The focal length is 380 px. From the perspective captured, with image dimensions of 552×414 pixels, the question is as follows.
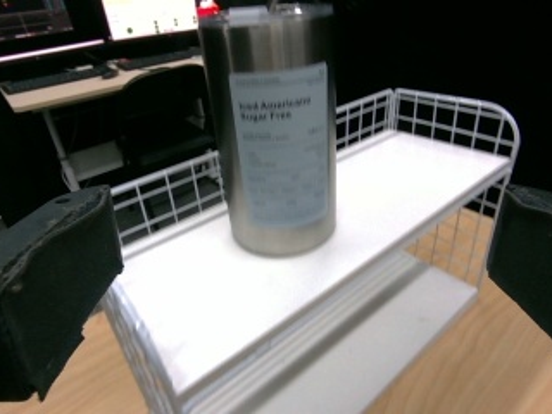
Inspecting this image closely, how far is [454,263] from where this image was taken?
1.847ft

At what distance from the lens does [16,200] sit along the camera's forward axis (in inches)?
73.05

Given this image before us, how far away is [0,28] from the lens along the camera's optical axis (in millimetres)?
1495

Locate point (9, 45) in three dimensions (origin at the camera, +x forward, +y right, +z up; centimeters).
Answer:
(155.4, -111.0, 67.3)

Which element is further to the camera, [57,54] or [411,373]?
[57,54]

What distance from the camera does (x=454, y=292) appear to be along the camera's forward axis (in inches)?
19.83

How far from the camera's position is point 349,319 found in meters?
0.478

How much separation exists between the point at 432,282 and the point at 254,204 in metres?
0.388

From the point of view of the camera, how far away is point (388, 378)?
0.404 metres

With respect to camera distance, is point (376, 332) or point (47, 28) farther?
point (47, 28)

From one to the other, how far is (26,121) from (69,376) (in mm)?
1692

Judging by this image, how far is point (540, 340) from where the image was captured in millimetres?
437

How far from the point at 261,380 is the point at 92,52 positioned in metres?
1.802

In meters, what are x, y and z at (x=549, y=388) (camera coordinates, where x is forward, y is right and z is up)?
(0.387, 0.286, -0.190)

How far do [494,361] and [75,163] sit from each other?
189.8 cm

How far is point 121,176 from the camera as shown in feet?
6.372

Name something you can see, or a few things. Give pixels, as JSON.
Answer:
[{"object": "cup", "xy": [280, 130]}]

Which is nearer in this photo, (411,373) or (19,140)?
(411,373)
